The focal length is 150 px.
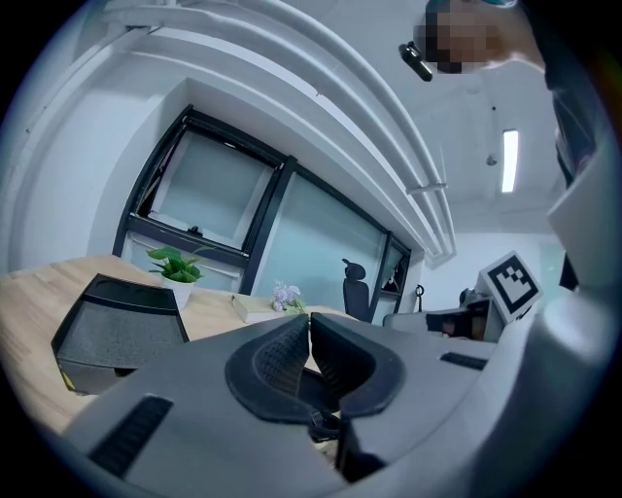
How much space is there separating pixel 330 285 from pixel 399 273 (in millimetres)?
1800

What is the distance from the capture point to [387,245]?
78.70 inches

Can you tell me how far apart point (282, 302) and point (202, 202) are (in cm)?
96.5

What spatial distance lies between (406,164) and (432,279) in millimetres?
2432

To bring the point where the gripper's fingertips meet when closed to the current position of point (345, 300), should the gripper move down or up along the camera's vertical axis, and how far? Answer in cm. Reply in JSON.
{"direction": "down", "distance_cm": 33.5}

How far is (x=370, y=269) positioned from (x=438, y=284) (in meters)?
1.671

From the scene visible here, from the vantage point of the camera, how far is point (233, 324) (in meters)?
0.409

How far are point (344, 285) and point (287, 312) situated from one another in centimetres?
56.7

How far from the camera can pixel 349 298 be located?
1.010 meters

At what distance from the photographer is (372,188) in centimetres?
130.6

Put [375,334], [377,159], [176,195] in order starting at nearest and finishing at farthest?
[375,334] → [176,195] → [377,159]

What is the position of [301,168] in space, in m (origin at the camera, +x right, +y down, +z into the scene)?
(-0.073, -0.665, 1.192)

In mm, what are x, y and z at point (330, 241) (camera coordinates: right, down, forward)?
(213, -34, 1492)

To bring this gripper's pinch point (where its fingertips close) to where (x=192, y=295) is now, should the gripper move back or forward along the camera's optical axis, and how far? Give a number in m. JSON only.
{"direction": "forward", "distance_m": 0.359}

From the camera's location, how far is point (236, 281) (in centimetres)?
98.9

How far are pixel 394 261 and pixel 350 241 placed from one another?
140.8 centimetres

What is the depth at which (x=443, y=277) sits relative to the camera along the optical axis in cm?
217.9

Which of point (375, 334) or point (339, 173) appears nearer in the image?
point (375, 334)

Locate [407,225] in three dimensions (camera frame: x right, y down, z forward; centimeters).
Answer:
(136.4, -27.7, 182.3)

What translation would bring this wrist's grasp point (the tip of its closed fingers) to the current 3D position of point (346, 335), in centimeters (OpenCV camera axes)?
(1.3, -0.2, -3.5)

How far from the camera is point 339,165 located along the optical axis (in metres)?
1.061

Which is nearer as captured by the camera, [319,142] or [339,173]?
[319,142]

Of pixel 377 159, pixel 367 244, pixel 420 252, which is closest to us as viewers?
pixel 377 159

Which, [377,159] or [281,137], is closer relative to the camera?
[281,137]

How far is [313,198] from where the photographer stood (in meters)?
1.340

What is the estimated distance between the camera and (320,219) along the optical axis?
1400 millimetres

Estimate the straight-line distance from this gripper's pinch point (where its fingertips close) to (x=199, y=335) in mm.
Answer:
380
